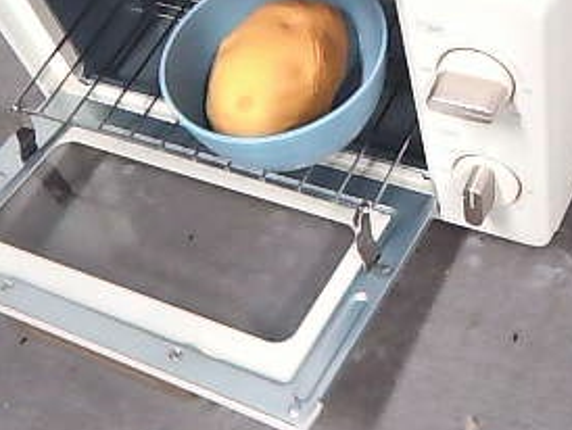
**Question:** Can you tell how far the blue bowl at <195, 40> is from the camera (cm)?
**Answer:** Roughly 50.4 centimetres.

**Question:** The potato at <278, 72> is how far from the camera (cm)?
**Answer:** Roughly 46.9 centimetres.

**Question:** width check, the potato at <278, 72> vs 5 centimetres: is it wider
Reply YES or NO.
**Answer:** YES.

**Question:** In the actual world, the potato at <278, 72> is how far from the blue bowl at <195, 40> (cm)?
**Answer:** Roughly 6.3 centimetres.

